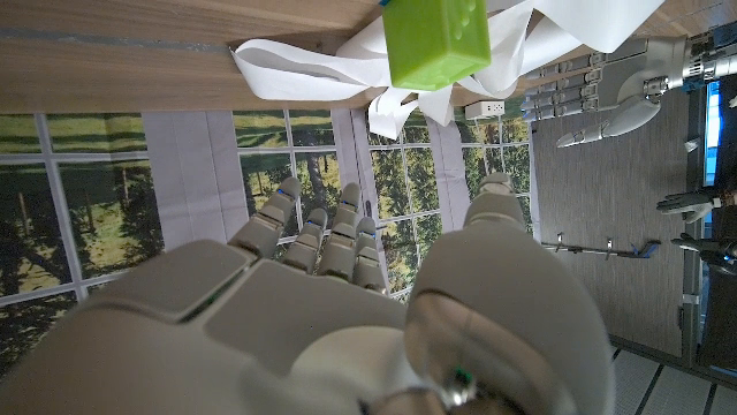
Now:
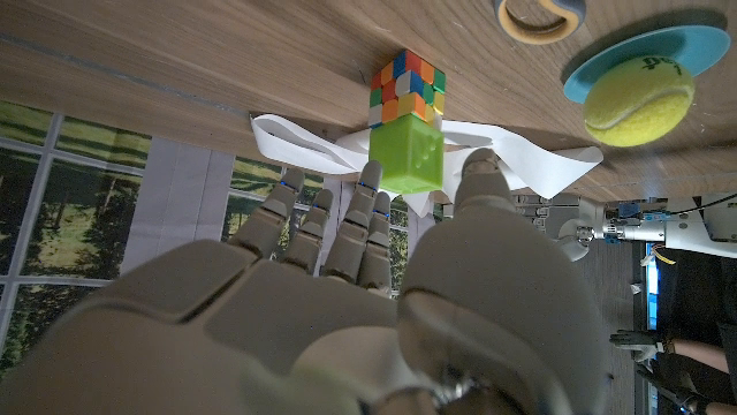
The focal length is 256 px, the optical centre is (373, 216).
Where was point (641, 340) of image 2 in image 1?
[695, 200]
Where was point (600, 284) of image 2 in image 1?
[647, 151]
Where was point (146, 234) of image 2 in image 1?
[176, 215]
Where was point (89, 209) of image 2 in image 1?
[113, 205]
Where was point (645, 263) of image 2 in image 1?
[706, 113]
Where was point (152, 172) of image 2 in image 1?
[155, 152]
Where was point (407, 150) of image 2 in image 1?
[441, 17]
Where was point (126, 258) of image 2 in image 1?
[166, 242]
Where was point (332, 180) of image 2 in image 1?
[339, 110]
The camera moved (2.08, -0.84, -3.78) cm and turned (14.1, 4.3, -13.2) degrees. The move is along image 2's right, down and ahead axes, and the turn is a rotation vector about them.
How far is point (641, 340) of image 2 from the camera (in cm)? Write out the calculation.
Same point in image 1: (695, 200)
Lens distortion: small, but non-square pixels can throw off triangulation
Estimated depth ≈ 150.1 cm
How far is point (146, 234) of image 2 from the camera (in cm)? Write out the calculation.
Same point in image 1: (176, 215)
Lens distortion: small
With the camera's turn undone = (176, 215) rotated by (-14.1, -4.3, 13.2) degrees = (140, 229)
Parallax in x = 140 - 146 = -6 px, too small to triangulate
Estimated depth ≈ 51.6 cm
